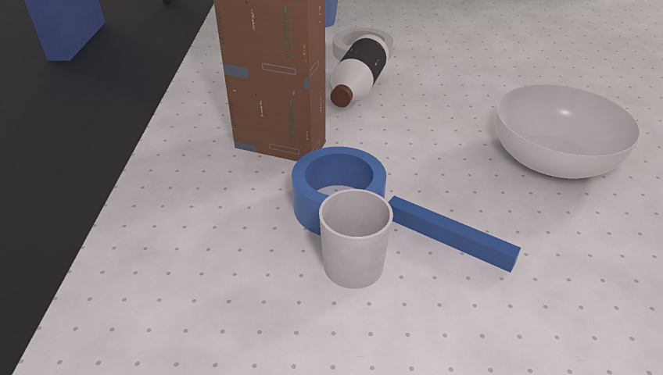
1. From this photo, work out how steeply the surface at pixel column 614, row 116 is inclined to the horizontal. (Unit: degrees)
81°.
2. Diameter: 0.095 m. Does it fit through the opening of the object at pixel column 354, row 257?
No.
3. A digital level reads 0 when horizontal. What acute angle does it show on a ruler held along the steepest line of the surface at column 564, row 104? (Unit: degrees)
70°.
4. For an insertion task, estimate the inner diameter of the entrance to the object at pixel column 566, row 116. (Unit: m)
0.162 m.
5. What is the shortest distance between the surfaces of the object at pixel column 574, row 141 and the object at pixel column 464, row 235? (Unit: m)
0.124 m.
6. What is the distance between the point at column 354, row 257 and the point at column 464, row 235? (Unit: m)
0.130 m.
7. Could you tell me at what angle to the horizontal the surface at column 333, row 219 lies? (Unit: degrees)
87°.
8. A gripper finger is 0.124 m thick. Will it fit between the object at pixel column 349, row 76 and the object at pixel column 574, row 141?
Yes.
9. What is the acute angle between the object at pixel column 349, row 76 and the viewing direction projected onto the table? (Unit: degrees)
19°.
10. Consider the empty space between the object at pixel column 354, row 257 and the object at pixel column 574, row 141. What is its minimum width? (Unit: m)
0.206 m.
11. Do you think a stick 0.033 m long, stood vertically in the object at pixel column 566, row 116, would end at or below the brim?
Yes.
